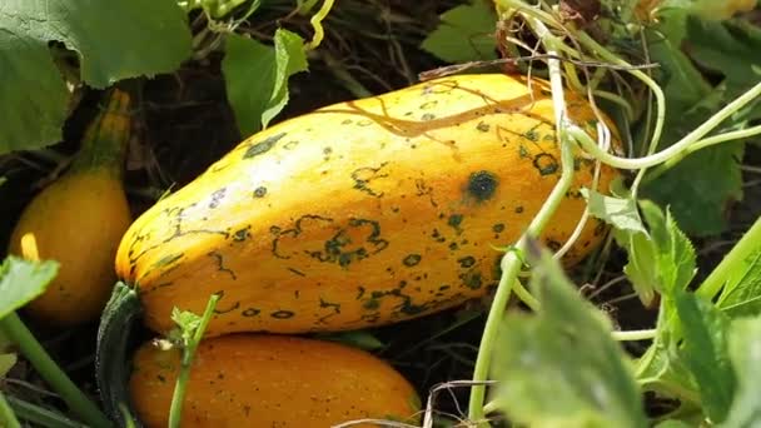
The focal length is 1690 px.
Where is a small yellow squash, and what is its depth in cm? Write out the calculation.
Location: (81, 222)
Opposite edges: (54, 324), (117, 89)
Apparent size = √((117 - 54)² + (324 - 89)²) = 243 px
Physical size ≈ 14.4 cm
Depth = focal length × physical size / apparent size = 1690 × 14.4 / 243 = 100.1 cm
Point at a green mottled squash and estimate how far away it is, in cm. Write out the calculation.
Location: (363, 209)
Opposite edges: (119, 277), (592, 130)
Apparent size = √((592 - 119)² + (277 - 130)²) = 495 px
Physical size ≈ 27.2 cm
Depth = focal length × physical size / apparent size = 1690 × 27.2 / 495 = 92.9 cm
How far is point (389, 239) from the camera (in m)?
0.918
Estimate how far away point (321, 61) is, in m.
1.118
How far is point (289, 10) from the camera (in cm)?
109.5
